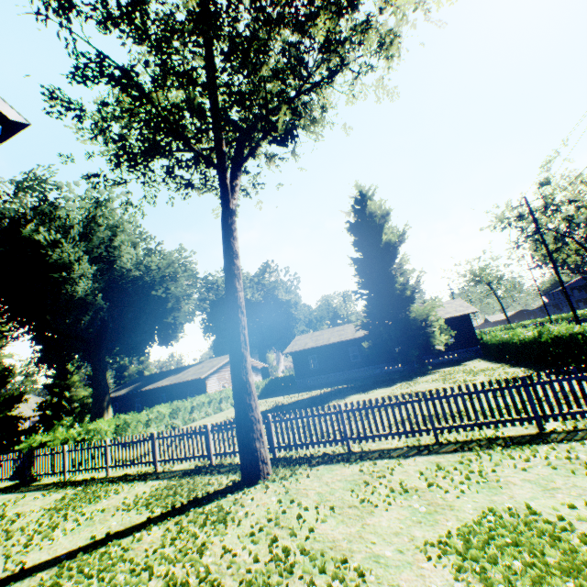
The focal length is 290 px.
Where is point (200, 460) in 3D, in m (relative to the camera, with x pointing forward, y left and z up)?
(10.66, 3.38, -6.08)

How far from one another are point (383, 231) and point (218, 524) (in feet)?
92.9

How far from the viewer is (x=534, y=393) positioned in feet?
25.3

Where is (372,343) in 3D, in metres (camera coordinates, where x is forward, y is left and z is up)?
(30.55, -8.26, -5.20)

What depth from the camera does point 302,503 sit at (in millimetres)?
6133

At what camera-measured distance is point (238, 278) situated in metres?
9.47

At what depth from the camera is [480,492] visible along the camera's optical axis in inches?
206

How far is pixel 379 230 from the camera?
1188 inches

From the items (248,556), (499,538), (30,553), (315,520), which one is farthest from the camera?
(30,553)

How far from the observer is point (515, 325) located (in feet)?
238

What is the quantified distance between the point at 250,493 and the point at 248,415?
5.98 feet

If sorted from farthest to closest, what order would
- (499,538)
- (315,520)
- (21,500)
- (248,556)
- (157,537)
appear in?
(21,500)
(157,537)
(315,520)
(248,556)
(499,538)

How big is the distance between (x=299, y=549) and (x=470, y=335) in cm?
3137

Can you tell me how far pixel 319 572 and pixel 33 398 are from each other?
85.2 metres

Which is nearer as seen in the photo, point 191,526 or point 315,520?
point 315,520

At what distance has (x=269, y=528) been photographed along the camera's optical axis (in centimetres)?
546

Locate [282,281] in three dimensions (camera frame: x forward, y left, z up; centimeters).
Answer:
(5578, 218, 235)

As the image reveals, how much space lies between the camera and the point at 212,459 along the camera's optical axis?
34.2 ft

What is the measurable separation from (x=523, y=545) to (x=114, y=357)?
44.8 metres

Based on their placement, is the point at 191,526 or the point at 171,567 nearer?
the point at 171,567

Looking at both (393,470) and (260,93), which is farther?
(260,93)

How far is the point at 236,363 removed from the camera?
863 cm

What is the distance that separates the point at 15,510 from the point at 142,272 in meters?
21.5
